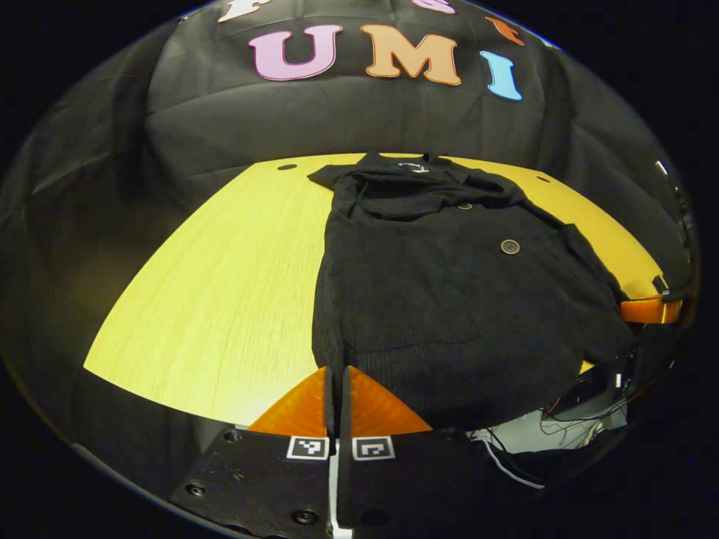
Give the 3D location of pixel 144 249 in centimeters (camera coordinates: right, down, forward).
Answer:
(-63.3, -7.1, 48.5)

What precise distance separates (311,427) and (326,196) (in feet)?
1.16

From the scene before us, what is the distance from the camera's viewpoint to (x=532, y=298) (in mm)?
172

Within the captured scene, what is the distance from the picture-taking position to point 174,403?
0.10m

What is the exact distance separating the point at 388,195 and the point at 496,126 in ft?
2.09

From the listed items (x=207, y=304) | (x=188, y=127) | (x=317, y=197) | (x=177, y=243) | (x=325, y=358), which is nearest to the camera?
(x=325, y=358)

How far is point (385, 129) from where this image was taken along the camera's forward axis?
0.63m

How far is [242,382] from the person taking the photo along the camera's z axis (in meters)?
0.13

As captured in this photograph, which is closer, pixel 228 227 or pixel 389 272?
pixel 389 272

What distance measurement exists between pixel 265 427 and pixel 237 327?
11.2 cm

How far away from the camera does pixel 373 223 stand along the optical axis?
0.27 m

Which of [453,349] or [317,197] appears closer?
[453,349]

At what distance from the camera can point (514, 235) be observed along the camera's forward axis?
248mm

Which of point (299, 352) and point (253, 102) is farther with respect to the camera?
point (253, 102)

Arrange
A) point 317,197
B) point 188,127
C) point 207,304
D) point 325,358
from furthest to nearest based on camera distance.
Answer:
point 188,127, point 317,197, point 207,304, point 325,358

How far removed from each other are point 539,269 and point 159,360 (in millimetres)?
371

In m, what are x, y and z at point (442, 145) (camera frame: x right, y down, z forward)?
(0.285, -0.467, 0.657)

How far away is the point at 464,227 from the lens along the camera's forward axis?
0.26 m

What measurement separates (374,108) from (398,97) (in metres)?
0.09

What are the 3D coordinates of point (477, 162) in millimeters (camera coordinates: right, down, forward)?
(396, -399, 636)

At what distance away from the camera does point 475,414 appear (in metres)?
0.11

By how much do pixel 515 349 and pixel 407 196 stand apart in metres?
0.27

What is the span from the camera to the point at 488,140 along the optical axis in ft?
1.96
